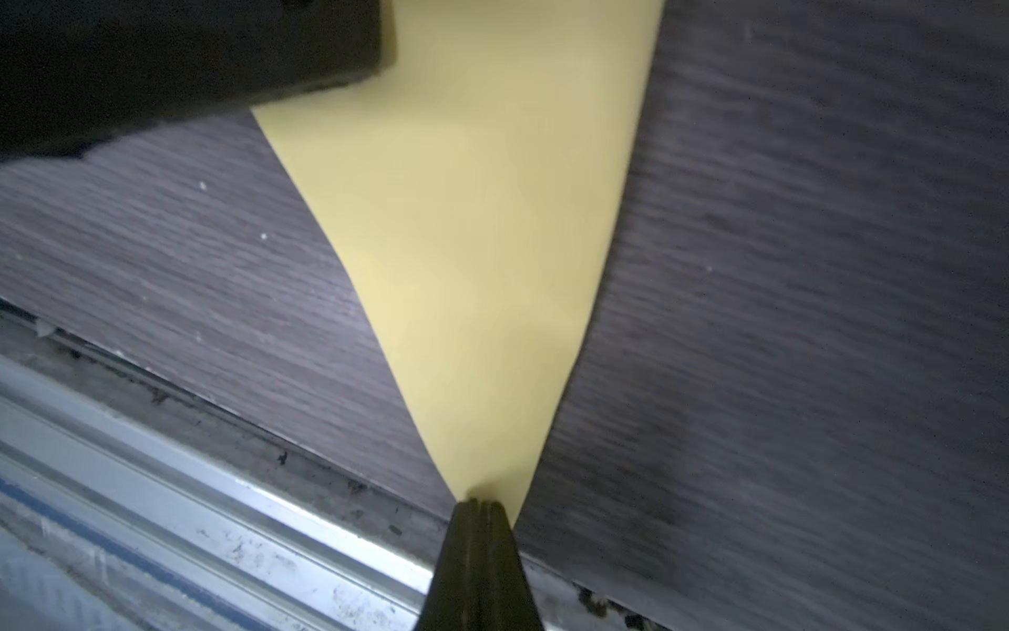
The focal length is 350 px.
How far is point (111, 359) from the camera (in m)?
0.126
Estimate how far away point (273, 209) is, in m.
0.091
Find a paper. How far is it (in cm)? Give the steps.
Pixel: (491, 273)
Edge pixels: (305, 200), (603, 265)
Size in pixels = sqrt((603 - 305)^2 + (265 - 200)^2) = 305 px
Real size: about 7.2 cm
Distance = focal length * real size / size in pixels = 350 * 7.2 / 305 = 8.3 cm
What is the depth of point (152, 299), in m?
0.109
